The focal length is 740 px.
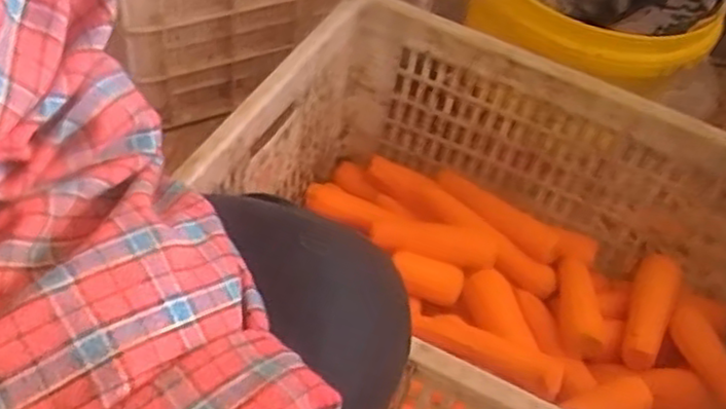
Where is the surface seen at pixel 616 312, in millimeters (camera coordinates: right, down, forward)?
(252, 108, 730)

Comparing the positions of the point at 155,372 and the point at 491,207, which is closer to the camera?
the point at 155,372

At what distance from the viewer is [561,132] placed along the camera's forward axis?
68.7 centimetres

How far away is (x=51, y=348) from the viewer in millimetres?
179

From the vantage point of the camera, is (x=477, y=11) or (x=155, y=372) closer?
(x=155, y=372)

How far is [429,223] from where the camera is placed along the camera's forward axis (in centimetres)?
74.1

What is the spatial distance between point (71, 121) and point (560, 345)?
1.915ft

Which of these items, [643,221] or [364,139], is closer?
[643,221]

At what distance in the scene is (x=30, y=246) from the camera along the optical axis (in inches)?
7.91

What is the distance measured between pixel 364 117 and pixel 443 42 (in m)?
0.144

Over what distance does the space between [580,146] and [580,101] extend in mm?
48

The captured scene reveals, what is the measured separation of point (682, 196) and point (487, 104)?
200 mm

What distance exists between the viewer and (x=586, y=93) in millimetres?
651

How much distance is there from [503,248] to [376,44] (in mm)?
237

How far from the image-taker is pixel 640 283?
2.298 ft

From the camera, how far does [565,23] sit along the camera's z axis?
27.11 inches

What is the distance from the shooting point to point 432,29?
2.195 feet

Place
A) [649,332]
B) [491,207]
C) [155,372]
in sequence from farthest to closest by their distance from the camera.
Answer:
[491,207] → [649,332] → [155,372]

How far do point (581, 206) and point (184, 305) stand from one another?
610 mm

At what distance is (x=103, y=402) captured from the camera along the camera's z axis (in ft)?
0.579

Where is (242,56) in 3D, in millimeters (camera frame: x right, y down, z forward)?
(-141, -173, 858)

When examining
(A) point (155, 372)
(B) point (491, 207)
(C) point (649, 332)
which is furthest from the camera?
(B) point (491, 207)

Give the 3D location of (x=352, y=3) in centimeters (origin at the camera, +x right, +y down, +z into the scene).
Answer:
(-1.0, -17.9, 65.6)
